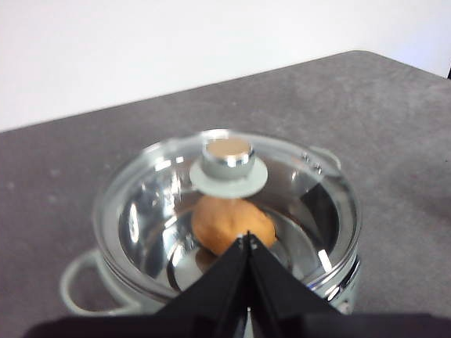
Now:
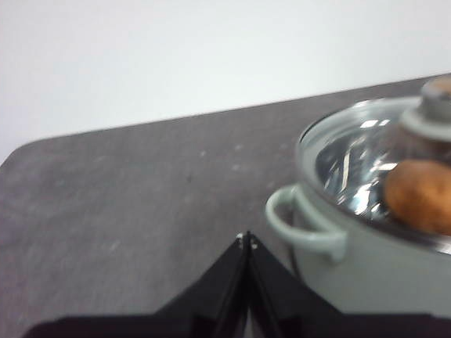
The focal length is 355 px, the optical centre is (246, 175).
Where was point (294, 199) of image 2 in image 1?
[94, 265]
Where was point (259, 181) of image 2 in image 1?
[80, 213]
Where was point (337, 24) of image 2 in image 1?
[152, 29]
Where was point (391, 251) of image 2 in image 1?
hidden
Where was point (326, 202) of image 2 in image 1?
[118, 276]
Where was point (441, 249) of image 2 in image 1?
hidden
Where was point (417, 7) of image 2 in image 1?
[227, 14]
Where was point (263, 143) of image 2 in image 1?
[84, 164]
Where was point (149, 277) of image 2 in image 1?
out of view
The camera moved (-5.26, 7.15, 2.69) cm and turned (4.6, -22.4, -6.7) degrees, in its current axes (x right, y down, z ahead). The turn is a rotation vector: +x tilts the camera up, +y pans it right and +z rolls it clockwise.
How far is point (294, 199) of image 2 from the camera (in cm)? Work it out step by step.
Match in image 1: (94, 265)
Lens distortion: small
Corrected for the turn = (94, 265) rotated by (-4.6, 22.4, 6.7) degrees = (229, 277)
Parallax in y = 277 - 199 = 78 px
Pixels from centre = 277 - 175 = 102 px
Depth = (focal length * move down - pixels from centre * move ahead) / parallax = (355 * 7.15 - 102 * 2.69) / 78 = (2538.25 - 274.38) / 78 = 2263.87 / 78 = 29.0 cm
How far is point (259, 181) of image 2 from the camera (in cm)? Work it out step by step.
Match in image 1: (80, 213)
Lens distortion: small
Corrected for the turn = (80, 213) rotated by (-4.6, 22.4, 6.7) degrees = (224, 227)
Parallax in y = 227 - 181 = 46 px
Pixels from centre = 227 - 175 = 52 px
Depth = (focal length * move down - pixels from centre * move ahead) / parallax = (355 * 7.15 - 52 * 2.69) / 46 = (2538.25 - 139.88) / 46 = 2398.37 / 46 = 52.1 cm
